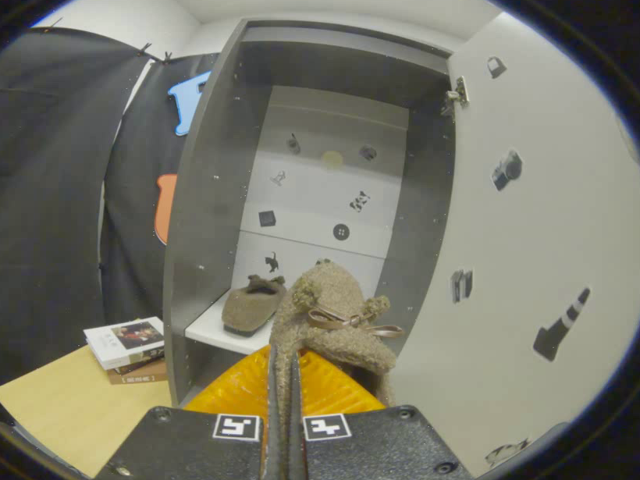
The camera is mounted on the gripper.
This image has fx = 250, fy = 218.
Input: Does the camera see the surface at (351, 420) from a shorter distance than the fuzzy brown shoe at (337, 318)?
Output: Yes.
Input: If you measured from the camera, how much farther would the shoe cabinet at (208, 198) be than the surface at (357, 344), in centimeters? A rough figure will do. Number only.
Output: 21
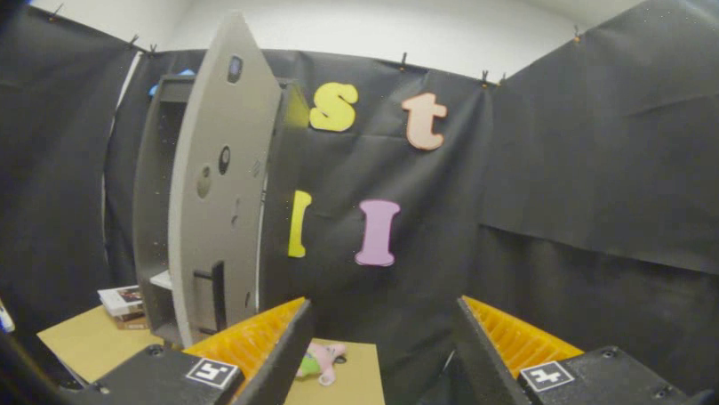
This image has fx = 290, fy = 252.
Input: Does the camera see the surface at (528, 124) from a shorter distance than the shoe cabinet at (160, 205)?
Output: No.
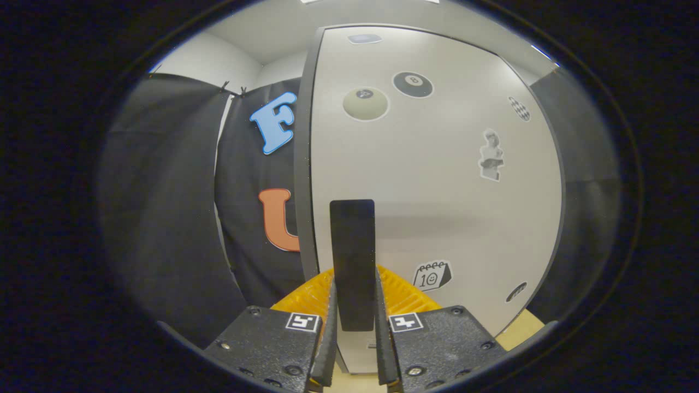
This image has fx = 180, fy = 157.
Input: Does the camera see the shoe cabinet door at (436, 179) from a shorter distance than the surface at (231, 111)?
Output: Yes.
